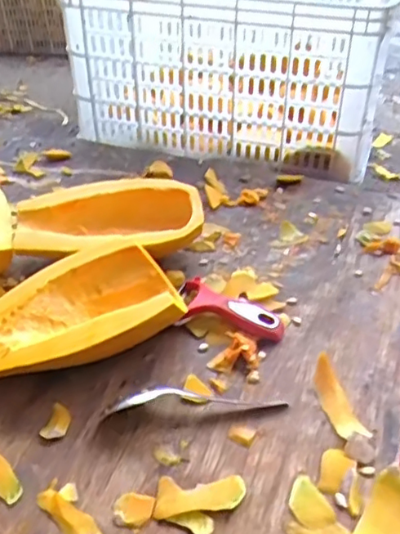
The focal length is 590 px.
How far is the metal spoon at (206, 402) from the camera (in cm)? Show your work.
Edge pixels: (104, 412), (287, 402)
Real span across the view ≈ 16.4 cm
Span in pixels = sqrt((287 - 104)^2 + (412 - 402)^2) = 183 px
Distance = focal length * real span / span in pixels = 590 * 16.4 / 183 = 52.9 cm
